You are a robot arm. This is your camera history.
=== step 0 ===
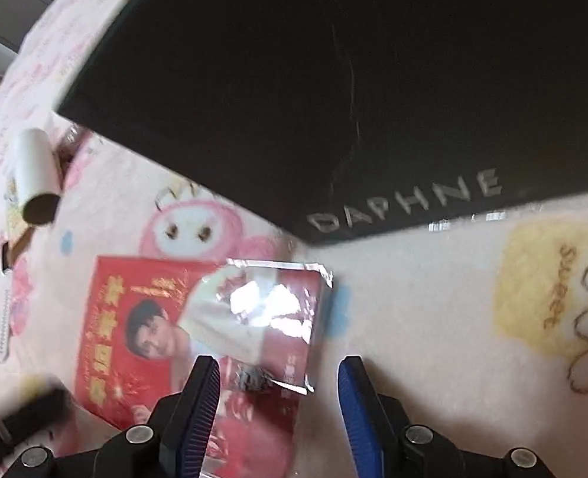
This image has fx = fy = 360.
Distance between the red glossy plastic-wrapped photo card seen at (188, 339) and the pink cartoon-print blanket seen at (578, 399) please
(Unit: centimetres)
14.9

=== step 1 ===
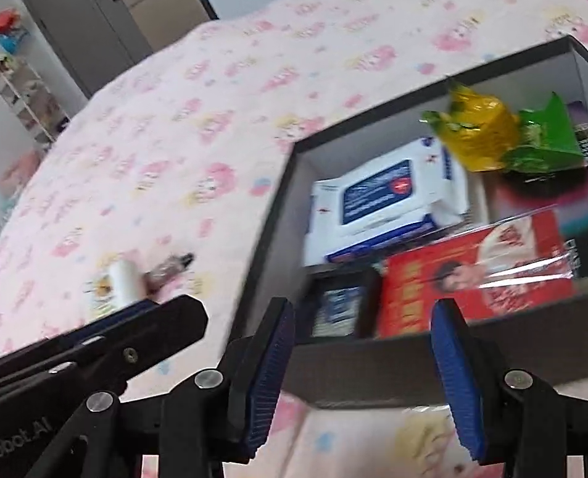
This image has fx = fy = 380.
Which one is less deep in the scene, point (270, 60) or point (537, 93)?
point (537, 93)

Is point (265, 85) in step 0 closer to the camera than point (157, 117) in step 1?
Yep

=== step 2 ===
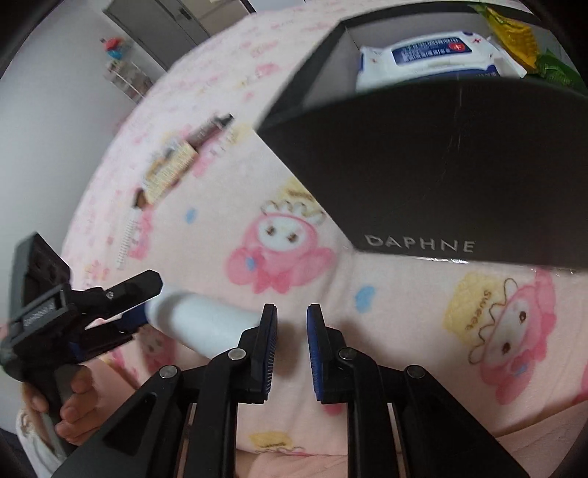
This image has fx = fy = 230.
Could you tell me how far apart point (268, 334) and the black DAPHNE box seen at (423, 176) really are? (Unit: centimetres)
9.1

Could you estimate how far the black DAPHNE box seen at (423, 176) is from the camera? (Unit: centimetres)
7.3

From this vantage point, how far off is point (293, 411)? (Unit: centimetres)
13.1

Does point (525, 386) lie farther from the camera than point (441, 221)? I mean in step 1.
Nope

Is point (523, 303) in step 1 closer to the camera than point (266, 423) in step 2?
Nope

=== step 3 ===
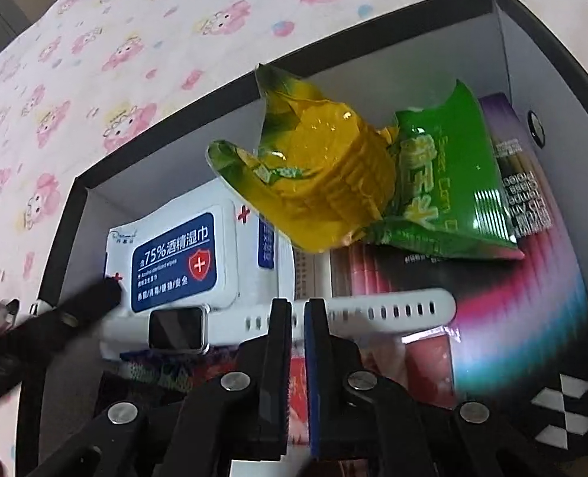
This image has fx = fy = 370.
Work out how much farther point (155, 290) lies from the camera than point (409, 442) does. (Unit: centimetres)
14.0

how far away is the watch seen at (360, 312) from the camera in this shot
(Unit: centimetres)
14.0

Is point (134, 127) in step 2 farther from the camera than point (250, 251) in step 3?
Yep

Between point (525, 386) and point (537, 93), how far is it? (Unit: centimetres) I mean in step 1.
30.2

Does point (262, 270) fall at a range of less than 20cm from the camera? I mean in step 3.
Yep

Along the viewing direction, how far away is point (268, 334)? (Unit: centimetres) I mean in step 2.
9.3

